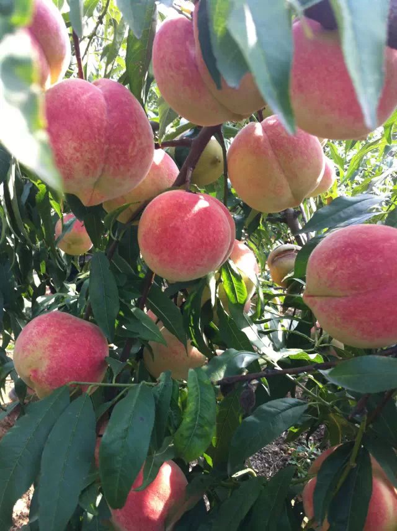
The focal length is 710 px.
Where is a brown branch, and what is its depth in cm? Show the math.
Location: (275, 372)
Edges: (216, 382), (339, 362)
Apparent size = √((339 − 216)² + (382 − 362)²) = 125 px
Actual size ≈ 10.4 cm
Depth = focal length × actual size / apparent size = 710 × 10.4 / 125 = 59.1 cm
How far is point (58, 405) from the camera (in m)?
0.564
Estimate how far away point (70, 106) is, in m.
0.537
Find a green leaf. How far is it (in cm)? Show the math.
Location: (126, 443)
Edges: (110, 506), (142, 383)
Apparent size = √((142 − 110)² + (506 − 383)²) = 127 px
Actual size ≈ 9.1 cm
Depth = focal length × actual size / apparent size = 710 × 9.1 / 127 = 50.9 cm
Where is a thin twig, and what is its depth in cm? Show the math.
Location: (78, 55)
Edges: (74, 30), (82, 79)
Apparent size = √((82 − 74)² + (79 − 30)²) = 50 px
Actual size ≈ 3.9 cm
Depth = focal length × actual size / apparent size = 710 × 3.9 / 50 = 55.4 cm
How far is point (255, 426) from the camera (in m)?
0.589
